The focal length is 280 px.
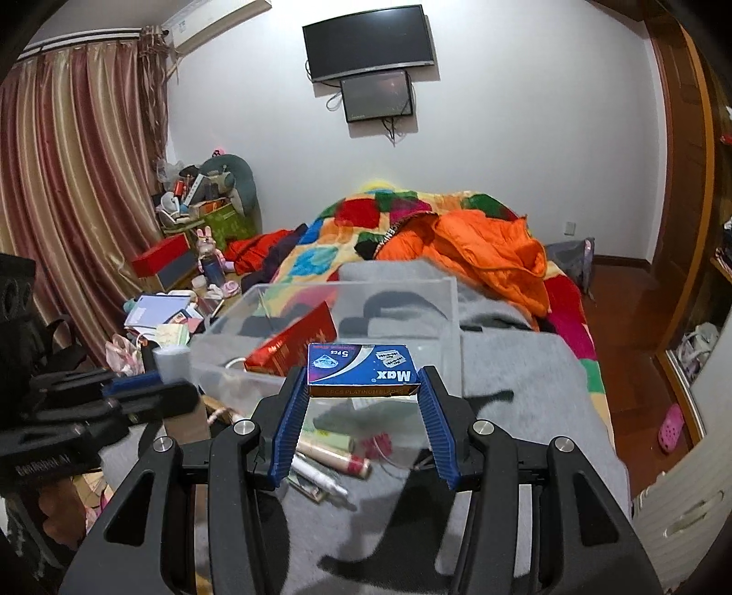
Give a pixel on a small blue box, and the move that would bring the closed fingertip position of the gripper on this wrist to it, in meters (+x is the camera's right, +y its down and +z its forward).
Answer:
[362,366], offset (0.000, -0.010, -0.010)

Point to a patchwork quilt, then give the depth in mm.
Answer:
[366, 229], 870 mm

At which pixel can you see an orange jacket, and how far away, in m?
[481,256], 0.478 m

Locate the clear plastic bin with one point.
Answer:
(403, 298)

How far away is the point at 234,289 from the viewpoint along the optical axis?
3.610ft

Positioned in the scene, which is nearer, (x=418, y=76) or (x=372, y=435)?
(x=372, y=435)

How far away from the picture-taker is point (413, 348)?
31.7 centimetres

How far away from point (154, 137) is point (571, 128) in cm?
289.0

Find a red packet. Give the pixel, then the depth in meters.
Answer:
[293, 343], 0.283 meters

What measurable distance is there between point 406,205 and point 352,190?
3.185ft

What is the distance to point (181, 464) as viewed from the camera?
6.0 centimetres

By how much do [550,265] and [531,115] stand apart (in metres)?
1.220

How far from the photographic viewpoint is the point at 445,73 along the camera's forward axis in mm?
1161

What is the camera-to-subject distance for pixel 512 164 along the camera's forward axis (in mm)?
1388

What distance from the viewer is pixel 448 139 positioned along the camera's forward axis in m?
1.413

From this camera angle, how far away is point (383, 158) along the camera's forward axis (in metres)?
1.577

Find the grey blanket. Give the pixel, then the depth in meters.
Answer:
(526, 412), 0.206 meters

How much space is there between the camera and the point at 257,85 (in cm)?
138.1

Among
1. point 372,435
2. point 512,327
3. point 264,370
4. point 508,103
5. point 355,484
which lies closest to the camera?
point 355,484

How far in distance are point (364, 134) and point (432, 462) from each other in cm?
175.2

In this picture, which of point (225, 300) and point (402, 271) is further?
point (225, 300)

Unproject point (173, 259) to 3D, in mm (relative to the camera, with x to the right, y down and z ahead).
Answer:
(-881, -211, 1113)

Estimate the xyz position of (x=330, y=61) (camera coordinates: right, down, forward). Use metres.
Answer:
(-0.179, -1.436, 1.205)
